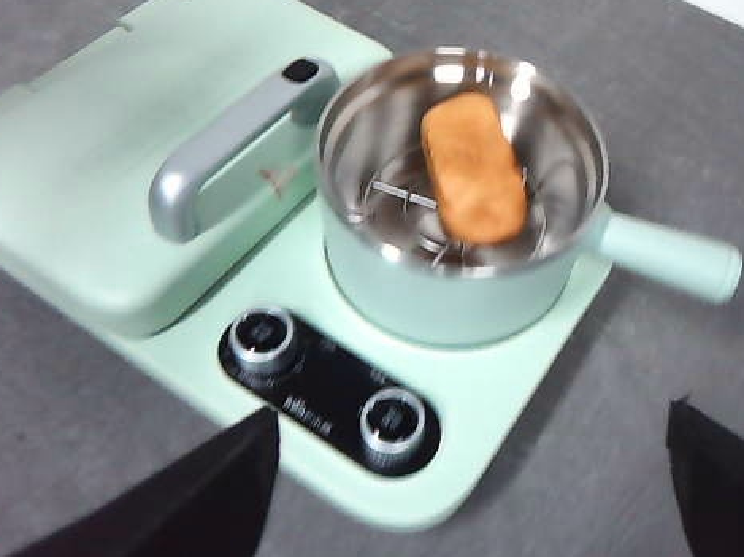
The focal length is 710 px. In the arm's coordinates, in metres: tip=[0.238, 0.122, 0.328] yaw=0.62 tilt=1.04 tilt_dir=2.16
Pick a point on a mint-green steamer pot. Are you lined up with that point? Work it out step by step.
Mint-green steamer pot: at (429, 297)
Where the gripper would land if lowered vertically: below the picture
Offset right in the picture ≈ -0.011 m
Offset up in the picture ≈ 0.154 m
Picture right, in the arm's axes = (cos(yaw), sin(yaw)) = (cos(0.62), sin(0.62)) = (0.814, 0.581)
Picture up, in the arm's axes = (-sin(yaw), cos(yaw)) = (-0.581, 0.814)
Move = offset right * picture right + offset up * picture up = -0.011 * (0.814, 0.581) + 0.154 * (-0.581, 0.814) = (-0.098, 0.119) m
Target = tip + move = (0.238, 0.122) + (-0.098, 0.119) = (0.140, 0.241) m
Length of the move = sqrt((-0.098)^2 + 0.119^2) = 0.154 m
Lined up (within 0.02 m)? 0.154 >= 0.02, so no
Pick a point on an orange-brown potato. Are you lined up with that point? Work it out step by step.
Orange-brown potato: at (473, 167)
Where the gripper would land if lowered vertically: below the picture
Offset right in the picture ≈ 0.010 m
Offset up in the picture ≈ 0.215 m
Picture right, in the arm's axes = (cos(yaw), sin(yaw)) = (cos(0.62), sin(0.62)) = (0.814, 0.581)
Picture up, in the arm's axes = (-sin(yaw), cos(yaw)) = (-0.581, 0.814)
Move = offset right * picture right + offset up * picture up = 0.010 * (0.814, 0.581) + 0.215 * (-0.581, 0.814) = (-0.117, 0.181) m
Target = tip + move = (0.238, 0.122) + (-0.117, 0.181) = (0.121, 0.303) m
Length of the move = sqrt((-0.117)^2 + 0.181^2) = 0.216 m
Lined up (within 0.02 m)? 0.216 >= 0.02, so no
